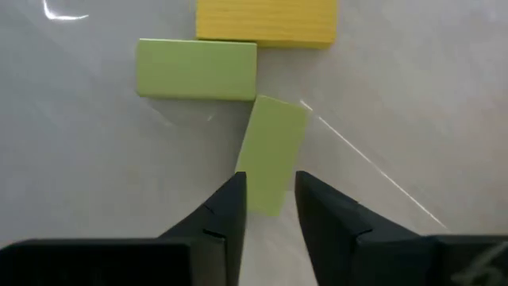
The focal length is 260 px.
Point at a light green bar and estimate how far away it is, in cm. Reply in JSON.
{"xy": [273, 151], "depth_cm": 13.1}
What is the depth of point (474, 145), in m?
0.16
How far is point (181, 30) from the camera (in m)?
0.15
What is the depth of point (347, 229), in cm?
6.4
